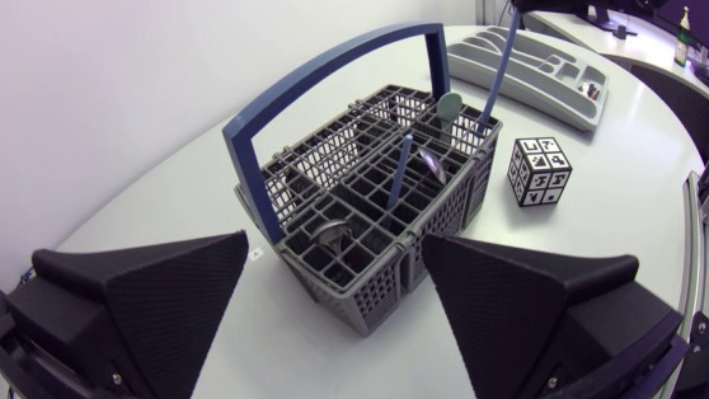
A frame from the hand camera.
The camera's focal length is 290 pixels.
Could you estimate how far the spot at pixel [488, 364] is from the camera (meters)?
0.065 m.
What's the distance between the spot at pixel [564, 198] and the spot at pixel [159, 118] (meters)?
0.733 m.
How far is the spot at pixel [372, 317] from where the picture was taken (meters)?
0.229 m.
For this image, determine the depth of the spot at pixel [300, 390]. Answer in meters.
0.224 m.
